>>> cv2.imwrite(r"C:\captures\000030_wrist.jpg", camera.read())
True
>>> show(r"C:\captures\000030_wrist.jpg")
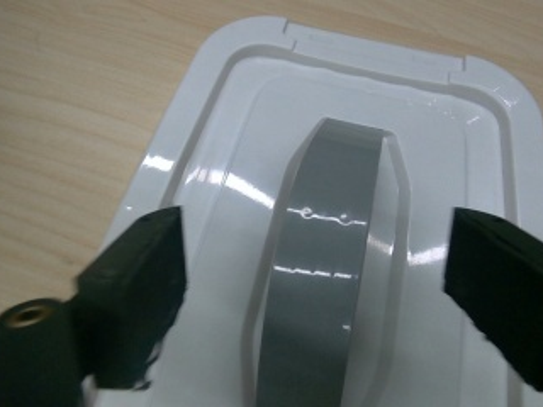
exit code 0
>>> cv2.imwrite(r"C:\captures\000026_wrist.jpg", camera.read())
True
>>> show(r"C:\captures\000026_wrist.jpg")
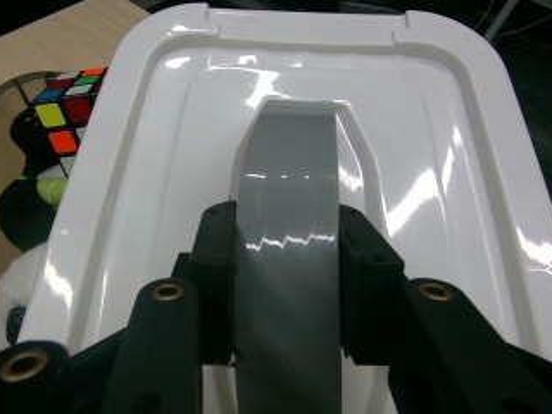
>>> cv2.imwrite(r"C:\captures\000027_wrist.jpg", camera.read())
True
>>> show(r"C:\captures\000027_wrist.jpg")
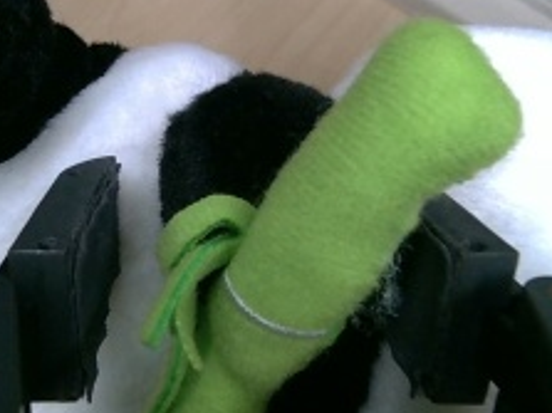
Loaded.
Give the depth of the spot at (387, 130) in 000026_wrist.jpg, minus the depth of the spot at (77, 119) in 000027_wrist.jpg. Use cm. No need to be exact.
5cm
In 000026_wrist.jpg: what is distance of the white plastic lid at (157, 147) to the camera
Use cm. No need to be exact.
Approximately 16cm
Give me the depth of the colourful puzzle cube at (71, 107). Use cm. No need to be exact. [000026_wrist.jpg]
Approximately 22cm
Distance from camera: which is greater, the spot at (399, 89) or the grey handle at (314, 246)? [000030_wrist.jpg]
The spot at (399, 89)
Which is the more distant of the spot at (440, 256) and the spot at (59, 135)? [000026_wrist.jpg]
The spot at (59, 135)
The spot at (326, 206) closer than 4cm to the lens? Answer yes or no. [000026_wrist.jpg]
No
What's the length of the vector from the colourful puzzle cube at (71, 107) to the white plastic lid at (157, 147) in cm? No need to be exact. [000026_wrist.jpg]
Approximately 10cm
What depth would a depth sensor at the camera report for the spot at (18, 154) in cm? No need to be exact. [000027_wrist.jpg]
Approximately 10cm
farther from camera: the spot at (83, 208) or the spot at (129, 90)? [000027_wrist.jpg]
The spot at (129, 90)
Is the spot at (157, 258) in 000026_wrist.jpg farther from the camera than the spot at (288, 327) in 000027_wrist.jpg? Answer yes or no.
Yes
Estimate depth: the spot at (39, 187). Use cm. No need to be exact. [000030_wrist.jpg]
Approximately 17cm
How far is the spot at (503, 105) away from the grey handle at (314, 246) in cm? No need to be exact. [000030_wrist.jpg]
Approximately 13cm
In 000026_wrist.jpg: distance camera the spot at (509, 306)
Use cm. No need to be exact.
Approximately 12cm
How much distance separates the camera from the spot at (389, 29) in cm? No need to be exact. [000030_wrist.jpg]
Approximately 21cm
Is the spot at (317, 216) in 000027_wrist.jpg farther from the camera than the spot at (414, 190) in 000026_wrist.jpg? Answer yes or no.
No
